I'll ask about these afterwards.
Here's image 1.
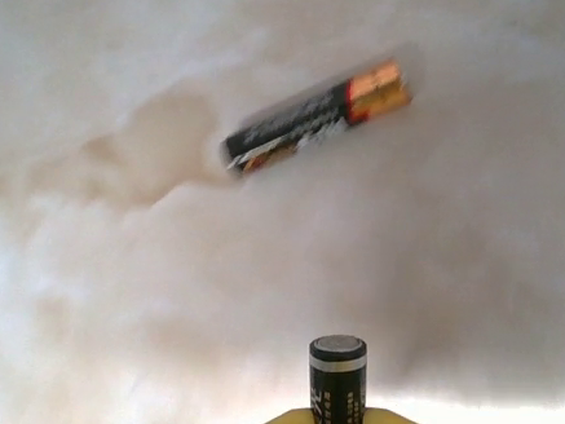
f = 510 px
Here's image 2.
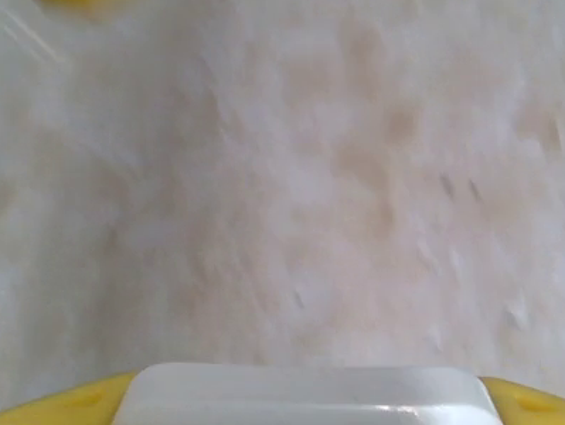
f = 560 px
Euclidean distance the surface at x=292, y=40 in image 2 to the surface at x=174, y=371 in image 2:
35.8 cm
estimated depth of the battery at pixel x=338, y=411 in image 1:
8.1 cm
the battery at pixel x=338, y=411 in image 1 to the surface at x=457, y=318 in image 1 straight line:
4.6 cm
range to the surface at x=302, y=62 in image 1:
12.0 cm
